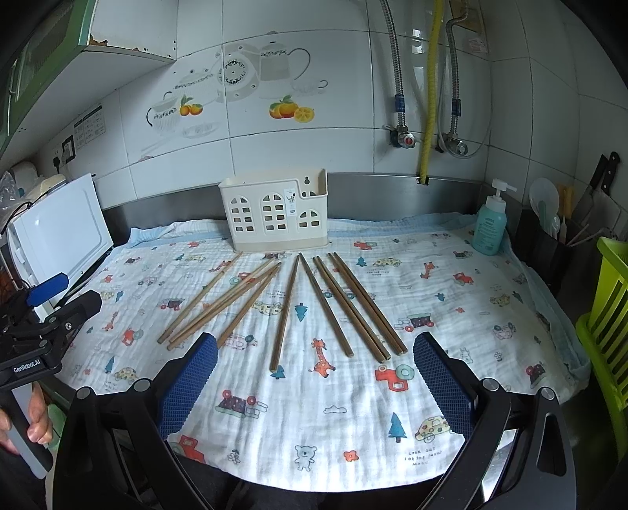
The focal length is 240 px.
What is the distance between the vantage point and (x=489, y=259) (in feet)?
1.32

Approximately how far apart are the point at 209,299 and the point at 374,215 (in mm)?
414

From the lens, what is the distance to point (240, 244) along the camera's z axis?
46.4cm

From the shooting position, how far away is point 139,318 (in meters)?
0.32

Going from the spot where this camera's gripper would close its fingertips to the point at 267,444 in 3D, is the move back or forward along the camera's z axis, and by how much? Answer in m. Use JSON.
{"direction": "forward", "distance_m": 0.050}

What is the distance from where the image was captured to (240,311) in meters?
0.33

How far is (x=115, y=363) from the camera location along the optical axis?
24.0 cm

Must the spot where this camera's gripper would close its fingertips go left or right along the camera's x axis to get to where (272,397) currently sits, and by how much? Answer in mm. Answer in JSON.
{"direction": "left", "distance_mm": 43}

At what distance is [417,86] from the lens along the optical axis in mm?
399

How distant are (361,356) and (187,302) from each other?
280 mm

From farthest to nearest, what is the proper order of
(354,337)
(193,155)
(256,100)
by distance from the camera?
(193,155), (256,100), (354,337)

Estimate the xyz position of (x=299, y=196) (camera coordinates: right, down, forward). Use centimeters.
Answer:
(-2.4, -12.1, 40.5)

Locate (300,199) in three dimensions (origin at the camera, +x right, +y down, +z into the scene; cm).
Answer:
(-2.2, -11.8, 40.9)

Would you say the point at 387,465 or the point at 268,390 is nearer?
the point at 387,465

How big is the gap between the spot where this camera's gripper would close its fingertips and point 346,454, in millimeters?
142

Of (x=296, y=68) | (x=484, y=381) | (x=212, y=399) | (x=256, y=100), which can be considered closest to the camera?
(x=484, y=381)

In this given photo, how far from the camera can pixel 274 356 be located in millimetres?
266

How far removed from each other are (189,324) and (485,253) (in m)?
0.57

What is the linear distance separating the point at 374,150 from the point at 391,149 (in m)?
0.04

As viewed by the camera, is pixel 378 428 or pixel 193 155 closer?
pixel 378 428

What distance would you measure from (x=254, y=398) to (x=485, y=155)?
2.371ft

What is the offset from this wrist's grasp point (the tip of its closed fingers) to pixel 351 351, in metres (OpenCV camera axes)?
(0.044, 0.062, 0.137)

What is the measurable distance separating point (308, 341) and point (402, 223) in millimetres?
392

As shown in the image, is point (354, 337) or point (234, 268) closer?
point (354, 337)

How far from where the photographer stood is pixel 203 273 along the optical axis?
41.3cm

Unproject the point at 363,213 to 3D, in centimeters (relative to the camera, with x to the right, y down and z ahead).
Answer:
(12.0, -12.8, 56.1)

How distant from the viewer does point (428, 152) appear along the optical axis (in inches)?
18.66
